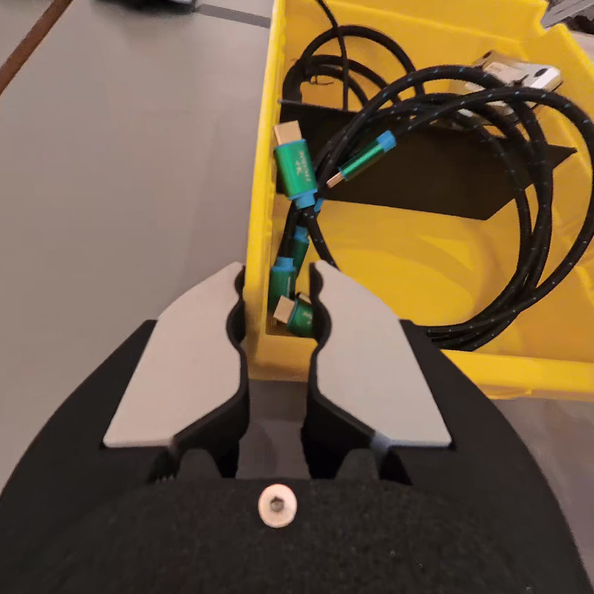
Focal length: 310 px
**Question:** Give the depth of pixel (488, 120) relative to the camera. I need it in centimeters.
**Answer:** 19.2 centimetres.

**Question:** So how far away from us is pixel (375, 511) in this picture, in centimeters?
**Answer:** 5.0 centimetres.

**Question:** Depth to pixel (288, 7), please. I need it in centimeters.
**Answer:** 24.0 centimetres.

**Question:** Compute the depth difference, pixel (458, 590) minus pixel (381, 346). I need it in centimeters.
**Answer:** -4.3 centimetres.

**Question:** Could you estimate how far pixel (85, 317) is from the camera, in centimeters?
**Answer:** 18.2 centimetres.

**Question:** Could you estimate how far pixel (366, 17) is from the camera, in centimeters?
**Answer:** 25.2 centimetres.

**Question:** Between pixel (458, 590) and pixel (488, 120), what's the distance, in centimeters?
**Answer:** 22.8 centimetres.

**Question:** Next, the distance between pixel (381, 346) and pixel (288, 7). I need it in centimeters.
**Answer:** 29.0 centimetres.

